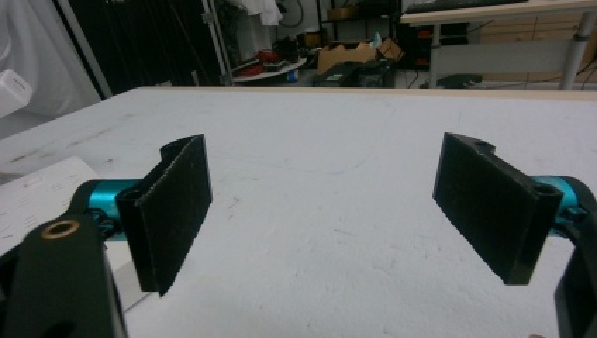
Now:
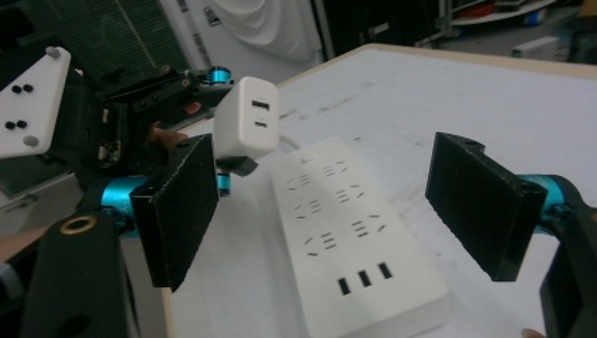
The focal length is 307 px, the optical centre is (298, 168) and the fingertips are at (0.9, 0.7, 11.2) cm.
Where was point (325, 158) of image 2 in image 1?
[56, 176]
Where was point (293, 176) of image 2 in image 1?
[8, 202]
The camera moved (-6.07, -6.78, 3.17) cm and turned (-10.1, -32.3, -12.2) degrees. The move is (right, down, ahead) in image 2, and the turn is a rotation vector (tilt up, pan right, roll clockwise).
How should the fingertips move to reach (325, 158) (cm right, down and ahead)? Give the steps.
In image 1: (56, 176)
Lens distortion: small
Without the rotation = (56, 176) rotated by (10.1, 32.3, 12.2) degrees = (271, 99)
Shift in y = 99 - 158 = -59 px
Pixels from centre = 99 - 168 = -69 px
Depth = (focal length · move down - pixels from centre · move ahead) / shift = (307 · (-6.78) - (-69) · 3.17) / (-59) = (-2081.46 - (-218.73)) / (-59) = -1862.73 / (-59) = 31.6 cm
Right of the camera = (x - centre x) · depth / focal length = (325 - 298) · 31.6 / 307 = 2.8 cm
Down from the camera = (y - centre y) · depth / focal length = (158 - 168) · 31.6 / 307 = -1.0 cm
Offset = (right, down, depth) - fingertips = (2.8, -1.0, 31.6) - (0.9, 0.7, 11.2) = (1.9, -1.7, 20.4) cm
If I closed now, would that point be between the fingertips? no
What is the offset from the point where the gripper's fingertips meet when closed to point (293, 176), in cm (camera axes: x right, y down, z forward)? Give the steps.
In image 1: (8, 202)
Lens distortion: small
Without the rotation = (8, 202) rotated by (10.1, 32.3, 12.2) degrees = (241, 114)
Shift in y = 114 - 176 = -62 px
Pixels from centre = 114 - 168 = -54 px
Depth = (focal length · move down - pixels from centre · move ahead) / shift = (307 · (-6.78) - (-54) · 3.17) / (-62) = (-2081.46 - (-171.18)) / (-62) = -1910.28 / (-62) = 30.8 cm
Right of the camera = (x - centre x) · depth / focal length = (293 - 298) · 30.8 / 307 = -0.5 cm
Down from the camera = (y - centre y) · depth / focal length = (176 - 168) · 30.8 / 307 = 0.8 cm
Offset = (right, down, depth) - fingertips = (-0.5, 0.8, 30.8) - (0.9, 0.7, 11.2) = (-1.4, 0.1, 19.6) cm
If I closed now, would that point be between the fingertips? no
